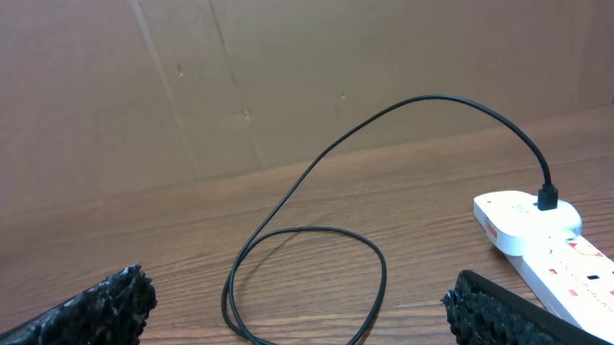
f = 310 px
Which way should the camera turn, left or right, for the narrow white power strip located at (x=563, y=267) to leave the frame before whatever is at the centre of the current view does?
left
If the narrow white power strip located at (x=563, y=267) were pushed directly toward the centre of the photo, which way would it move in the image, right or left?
left
